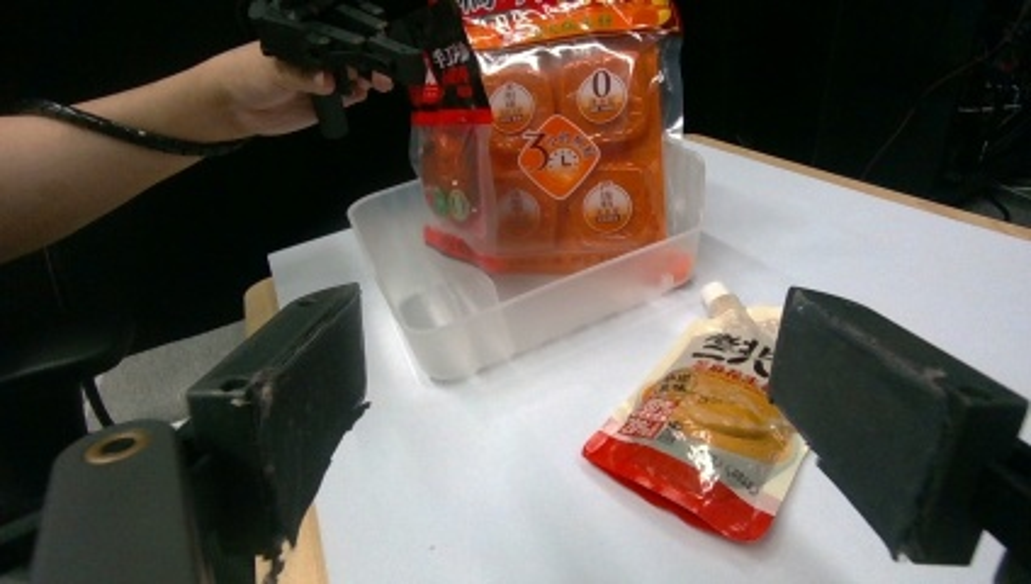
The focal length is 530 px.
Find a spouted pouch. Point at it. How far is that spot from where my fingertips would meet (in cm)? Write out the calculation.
Where the fingertips would meet: at (556, 322), depth ≈ 11.2 cm
Spouted pouch: at (708, 422), depth ≈ 26.4 cm
Ahead = object depth - fingertip depth = 26.4 - 11.2 = 15.2 cm
Right of the fingertips ≈ 8.8 cm
Down from the fingertips ≈ 5.9 cm
Straight-line distance = sqrt(ahead^2 + right^2 + down^2) = sqrt(15.2^2 + 8.8^2 + 5.9^2) = 18.5 cm
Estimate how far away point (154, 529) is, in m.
0.049
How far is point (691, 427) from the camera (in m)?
0.264
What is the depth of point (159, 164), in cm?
42.3
